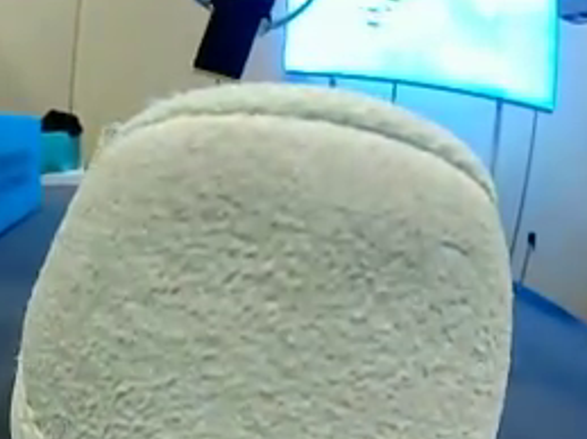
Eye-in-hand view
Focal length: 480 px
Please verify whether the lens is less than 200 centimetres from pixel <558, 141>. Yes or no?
no

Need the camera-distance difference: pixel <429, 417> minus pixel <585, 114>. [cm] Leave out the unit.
-232

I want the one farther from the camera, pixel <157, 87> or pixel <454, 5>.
pixel <157, 87>

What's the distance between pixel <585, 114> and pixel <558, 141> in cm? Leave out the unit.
29

